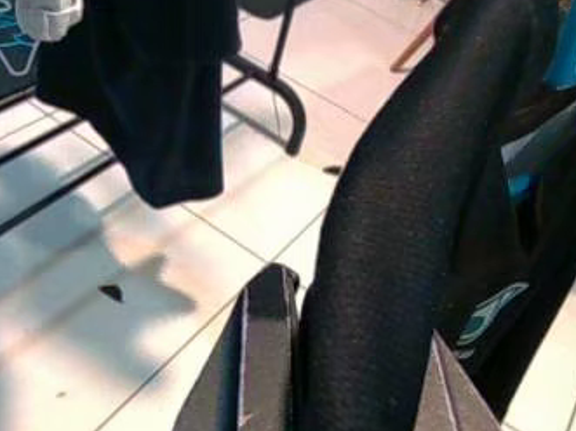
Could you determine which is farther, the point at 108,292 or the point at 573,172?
the point at 108,292

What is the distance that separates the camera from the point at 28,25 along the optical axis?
26.20 inches

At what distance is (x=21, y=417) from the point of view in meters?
0.955

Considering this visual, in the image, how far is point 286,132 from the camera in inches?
62.19

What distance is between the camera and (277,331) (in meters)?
0.084

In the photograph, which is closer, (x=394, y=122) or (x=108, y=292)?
(x=394, y=122)

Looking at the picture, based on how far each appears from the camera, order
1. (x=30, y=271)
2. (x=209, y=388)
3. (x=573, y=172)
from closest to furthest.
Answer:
(x=209, y=388), (x=573, y=172), (x=30, y=271)

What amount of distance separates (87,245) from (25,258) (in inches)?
4.08

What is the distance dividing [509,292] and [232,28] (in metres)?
0.607

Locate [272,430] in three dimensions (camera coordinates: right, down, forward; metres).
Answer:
(-0.002, 0.021, 0.071)

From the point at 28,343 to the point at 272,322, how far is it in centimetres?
103.6

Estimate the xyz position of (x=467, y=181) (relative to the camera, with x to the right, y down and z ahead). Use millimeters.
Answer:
(22, -4, 89)

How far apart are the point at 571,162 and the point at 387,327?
0.727 feet

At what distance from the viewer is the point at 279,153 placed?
4.961 ft

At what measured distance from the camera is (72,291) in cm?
112.2

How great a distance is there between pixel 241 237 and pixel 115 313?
11.31 inches

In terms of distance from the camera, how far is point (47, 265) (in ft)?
3.759

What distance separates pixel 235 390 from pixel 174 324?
107.5 cm

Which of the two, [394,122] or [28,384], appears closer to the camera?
[394,122]

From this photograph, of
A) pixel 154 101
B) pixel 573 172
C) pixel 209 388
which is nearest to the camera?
pixel 209 388

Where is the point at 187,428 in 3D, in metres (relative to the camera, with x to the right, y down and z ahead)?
(-0.011, 0.023, 0.077)

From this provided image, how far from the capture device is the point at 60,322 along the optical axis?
107.5cm

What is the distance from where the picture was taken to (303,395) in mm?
74
